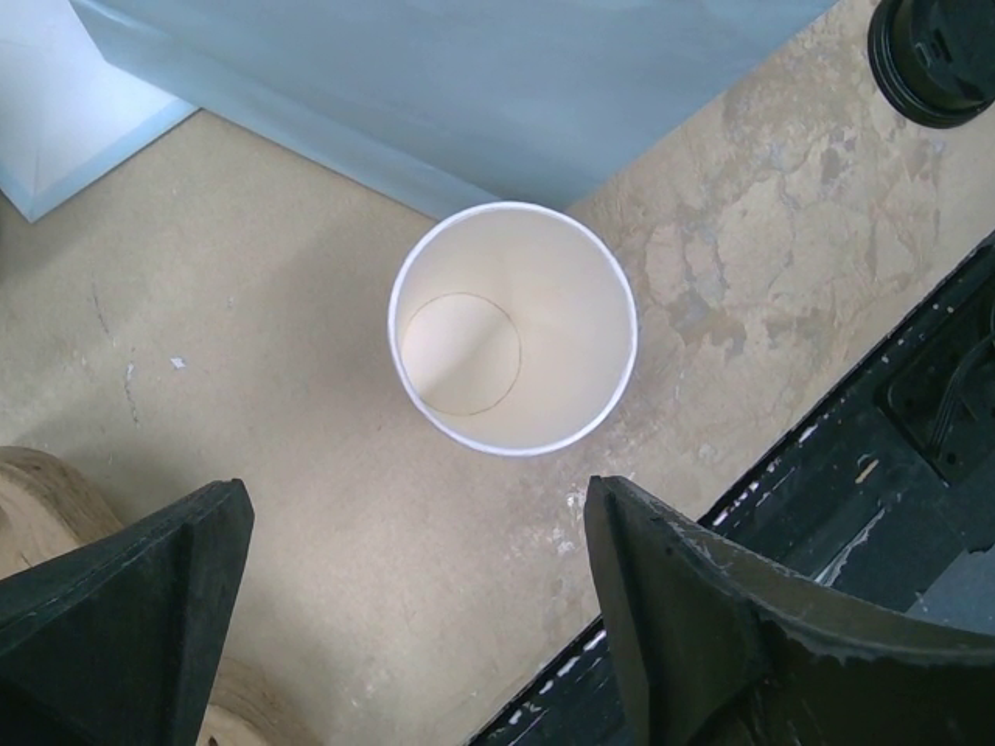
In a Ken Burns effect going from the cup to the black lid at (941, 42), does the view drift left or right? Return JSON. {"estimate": "right"}
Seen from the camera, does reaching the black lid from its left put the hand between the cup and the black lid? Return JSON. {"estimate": "yes"}
